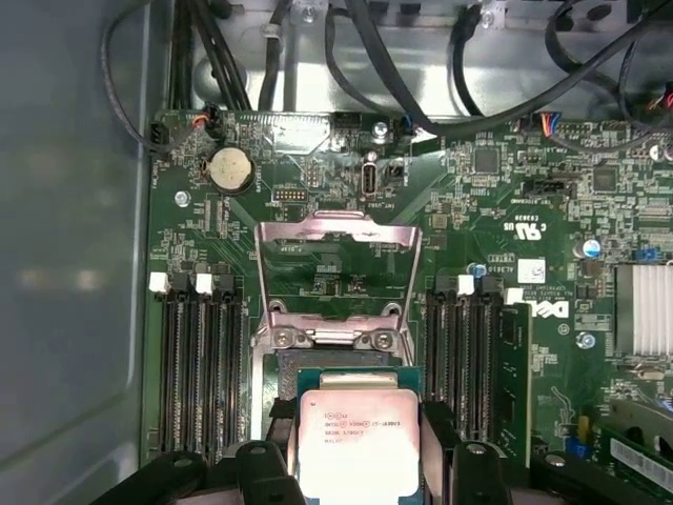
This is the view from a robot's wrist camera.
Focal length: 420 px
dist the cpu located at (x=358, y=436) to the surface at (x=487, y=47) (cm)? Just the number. 20.2
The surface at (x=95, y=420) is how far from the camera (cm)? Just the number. 16.4
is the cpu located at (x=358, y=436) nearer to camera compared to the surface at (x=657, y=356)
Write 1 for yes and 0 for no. 1
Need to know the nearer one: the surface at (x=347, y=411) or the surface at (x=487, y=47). surface at (x=347, y=411)
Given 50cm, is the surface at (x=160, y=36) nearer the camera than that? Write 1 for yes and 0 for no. 1
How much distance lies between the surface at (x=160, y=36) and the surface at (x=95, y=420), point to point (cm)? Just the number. 18.4
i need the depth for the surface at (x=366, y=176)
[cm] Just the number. 19.4
